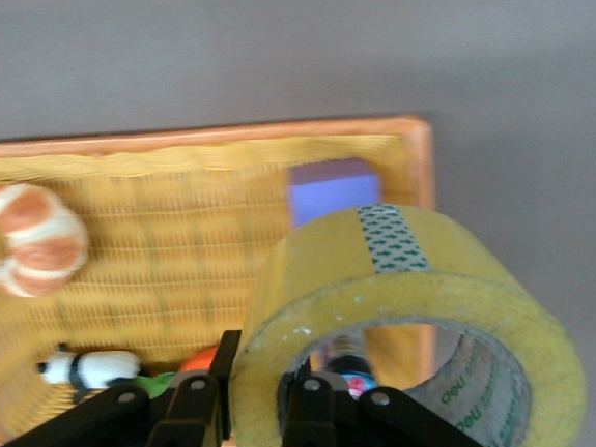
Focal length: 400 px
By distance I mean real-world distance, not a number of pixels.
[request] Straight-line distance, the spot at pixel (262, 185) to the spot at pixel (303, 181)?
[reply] 6.3 centimetres
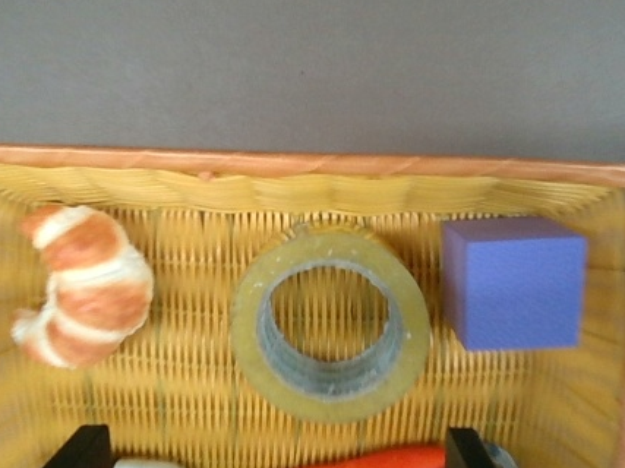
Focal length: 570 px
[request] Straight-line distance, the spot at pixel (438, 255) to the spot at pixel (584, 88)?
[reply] 13.2 centimetres
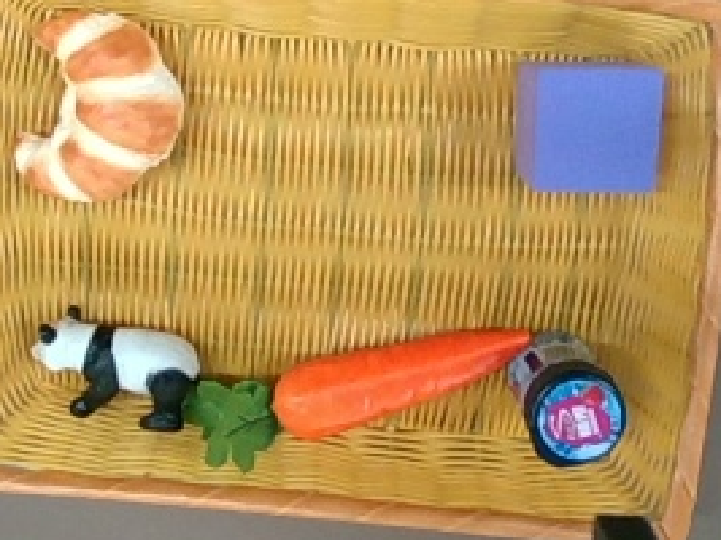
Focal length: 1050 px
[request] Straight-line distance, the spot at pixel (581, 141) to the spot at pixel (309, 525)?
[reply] 27.7 centimetres
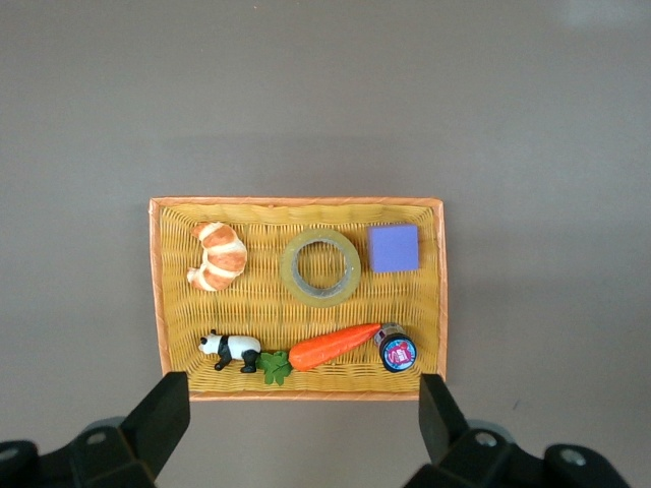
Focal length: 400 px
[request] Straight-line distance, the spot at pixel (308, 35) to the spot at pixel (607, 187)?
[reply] 50.3 centimetres
